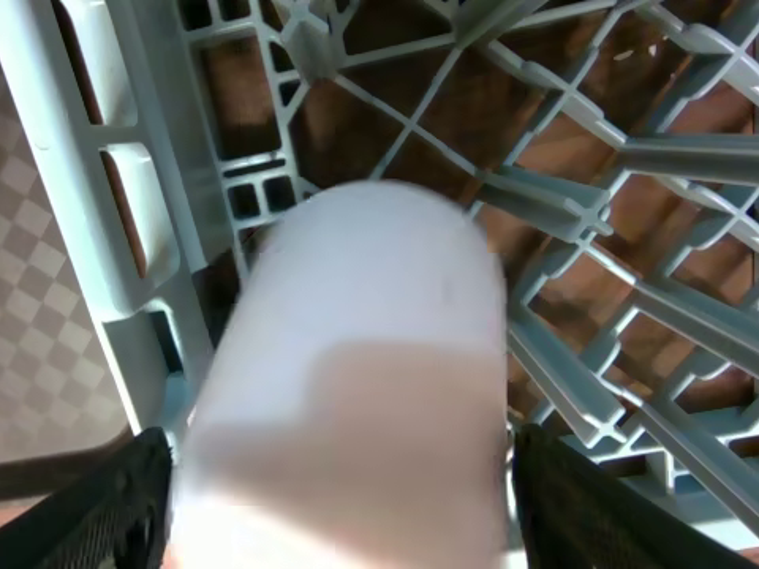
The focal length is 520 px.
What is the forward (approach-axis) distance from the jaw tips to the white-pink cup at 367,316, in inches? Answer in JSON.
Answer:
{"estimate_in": 0.3}
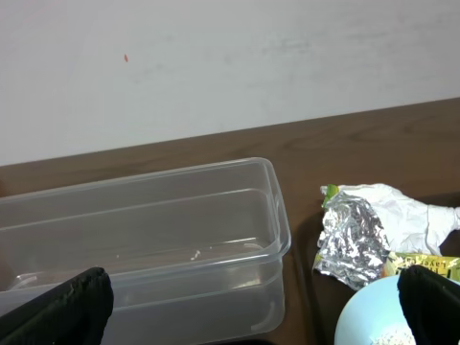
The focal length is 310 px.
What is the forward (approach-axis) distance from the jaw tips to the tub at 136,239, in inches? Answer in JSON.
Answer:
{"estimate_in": 8.1}
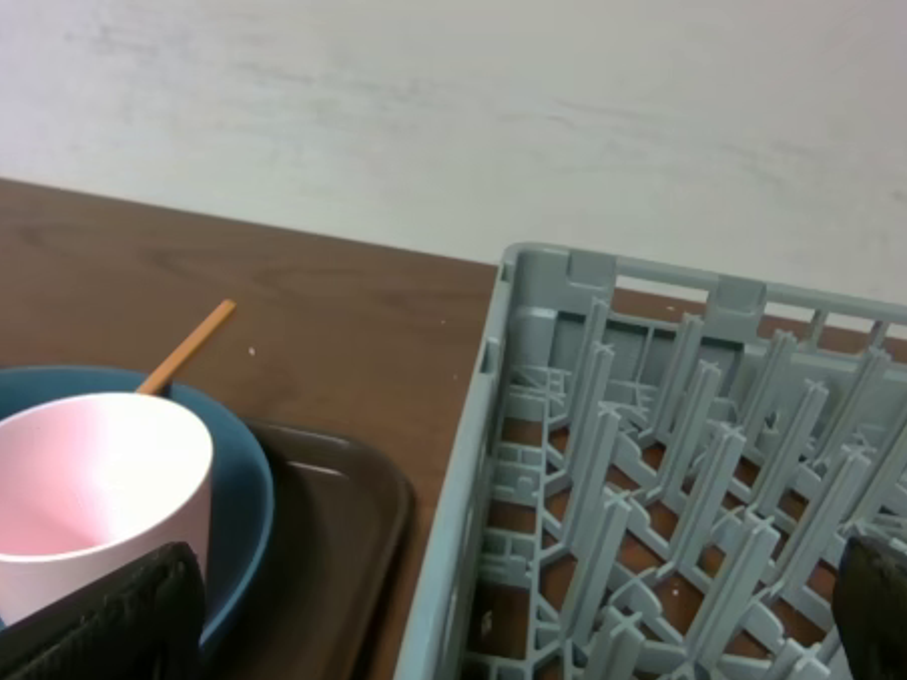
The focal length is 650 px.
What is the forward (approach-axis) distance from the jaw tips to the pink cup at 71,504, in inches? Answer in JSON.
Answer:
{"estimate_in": 4.7}
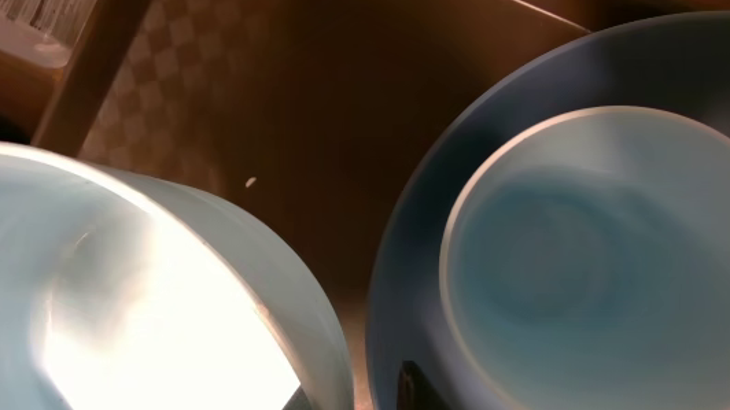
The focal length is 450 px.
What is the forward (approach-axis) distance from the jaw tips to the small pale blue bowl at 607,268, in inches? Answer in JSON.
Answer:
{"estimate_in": 3.2}
